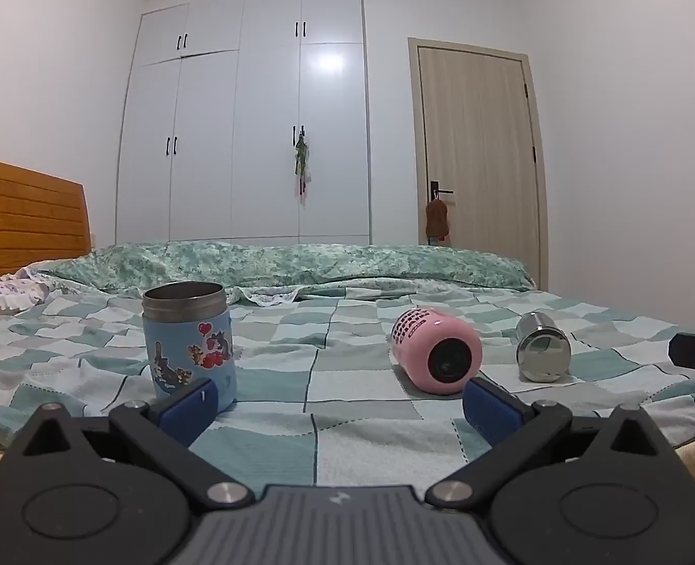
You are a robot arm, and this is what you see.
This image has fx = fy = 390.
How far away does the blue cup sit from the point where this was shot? 0.30 meters
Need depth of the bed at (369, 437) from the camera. 0.26 meters
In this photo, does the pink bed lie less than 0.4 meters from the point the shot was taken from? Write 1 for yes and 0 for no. This photo doesn't show any pink bed.
